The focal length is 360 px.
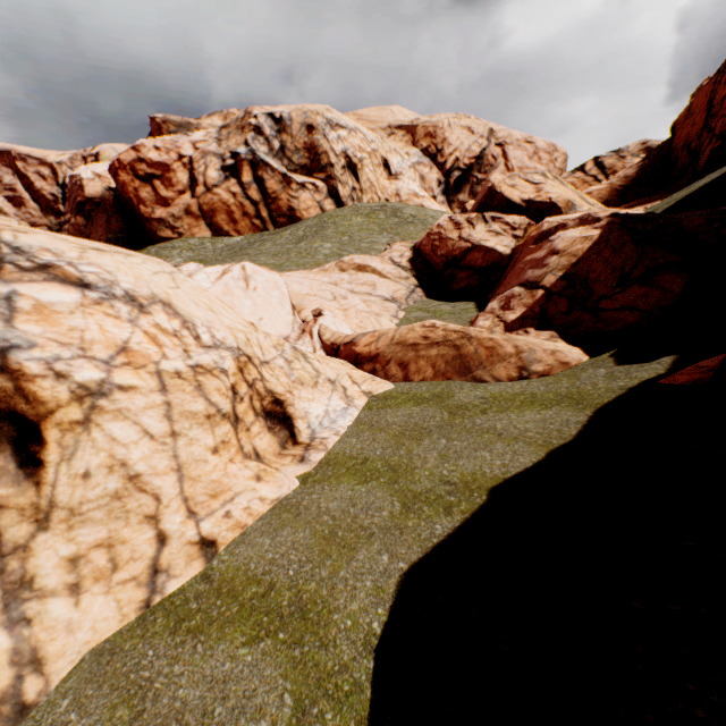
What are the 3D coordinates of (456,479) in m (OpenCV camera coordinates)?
(1.71, 2.13, 6.64)

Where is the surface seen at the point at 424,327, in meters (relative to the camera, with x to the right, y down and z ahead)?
(2.03, -1.17, 11.89)

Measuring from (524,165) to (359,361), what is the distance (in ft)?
214

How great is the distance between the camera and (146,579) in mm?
5539

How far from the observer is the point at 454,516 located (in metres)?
5.82

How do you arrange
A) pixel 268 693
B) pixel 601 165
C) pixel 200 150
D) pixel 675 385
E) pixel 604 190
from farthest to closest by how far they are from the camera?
pixel 601 165 > pixel 200 150 > pixel 604 190 > pixel 675 385 > pixel 268 693

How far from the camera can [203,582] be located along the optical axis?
5.66 meters

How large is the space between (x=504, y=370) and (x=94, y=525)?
29.8 ft

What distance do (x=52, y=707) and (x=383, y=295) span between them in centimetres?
1778

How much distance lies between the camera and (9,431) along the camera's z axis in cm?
491

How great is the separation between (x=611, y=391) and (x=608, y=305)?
501cm

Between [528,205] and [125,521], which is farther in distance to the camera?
[528,205]

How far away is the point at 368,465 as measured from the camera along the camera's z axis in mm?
7480

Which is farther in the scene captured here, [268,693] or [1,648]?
[1,648]

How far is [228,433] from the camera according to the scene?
6.94m

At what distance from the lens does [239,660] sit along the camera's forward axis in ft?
14.5

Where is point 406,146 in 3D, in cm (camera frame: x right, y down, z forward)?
(696, -3442, 5781)

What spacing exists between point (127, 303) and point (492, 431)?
293 inches

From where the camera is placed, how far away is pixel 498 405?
27.9ft

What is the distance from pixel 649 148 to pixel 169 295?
256 ft

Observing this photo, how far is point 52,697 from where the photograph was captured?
4562 millimetres

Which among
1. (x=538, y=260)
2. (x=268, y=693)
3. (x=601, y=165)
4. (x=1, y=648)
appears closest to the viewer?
(x=268, y=693)

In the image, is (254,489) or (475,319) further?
(475,319)
